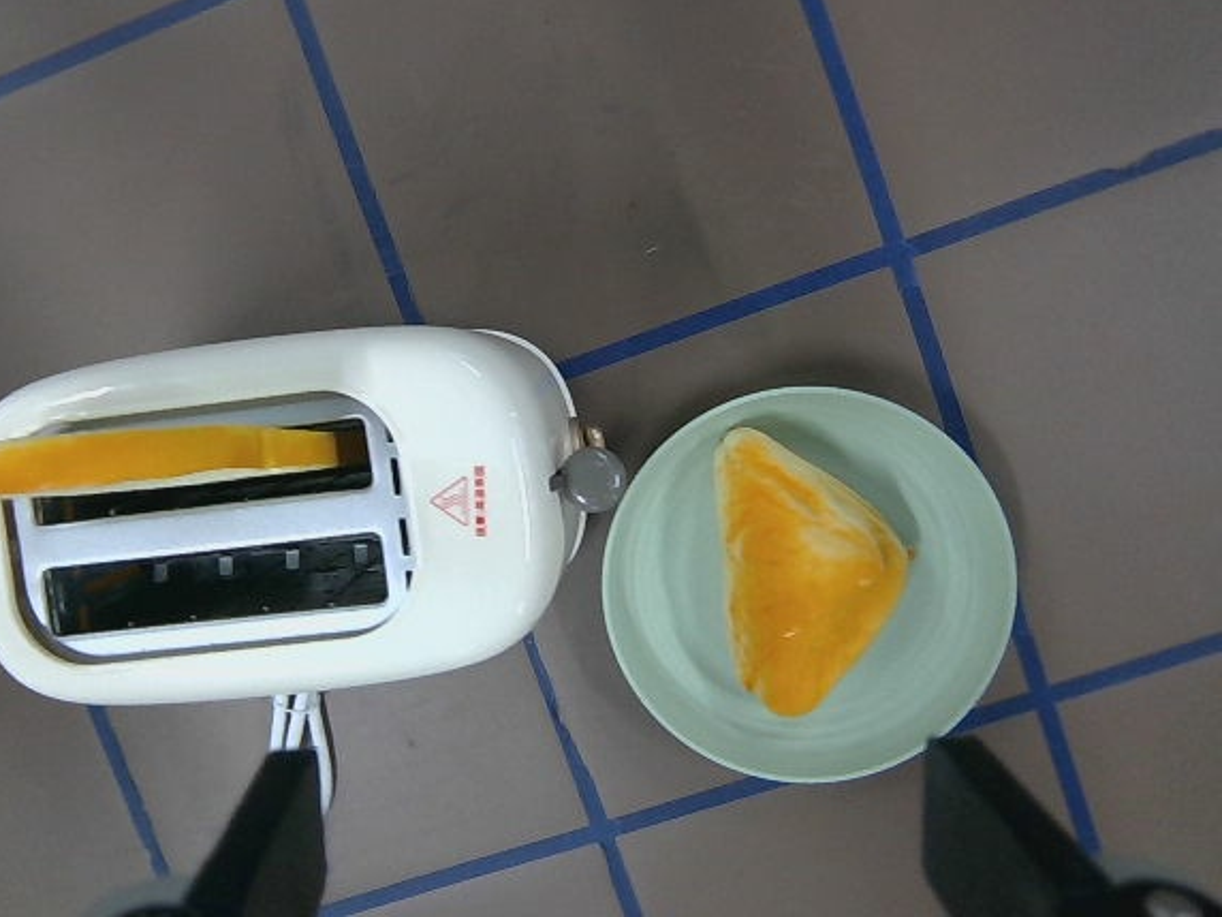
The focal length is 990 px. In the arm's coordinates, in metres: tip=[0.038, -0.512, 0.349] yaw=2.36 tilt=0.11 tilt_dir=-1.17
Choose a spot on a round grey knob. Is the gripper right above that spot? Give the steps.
Round grey knob: pixel (592, 479)
Where the gripper would land: (636, 487)
Offset right in the picture ≈ -0.015 m
Offset up in the picture ≈ 0.020 m
Picture right, in the arm's axes = (cos(yaw), sin(yaw)) = (cos(2.36), sin(2.36)) = (-0.710, 0.704)
Picture up, in the arm's axes = (-sin(yaw), cos(yaw)) = (-0.704, -0.710)
Move = offset right × picture right + offset up × picture up = -0.015 × (-0.710, 0.704) + 0.020 × (-0.704, -0.710) = (-0.003, -0.025) m
New position = tip + move = (0.038, -0.512) + (-0.003, -0.025) = (0.035, -0.537) m
Length of the move = √((-0.003)² + (-0.025)²) = 0.025 m
Lined up (within 0.02 m)? 0.025 ≥ 0.02, so no
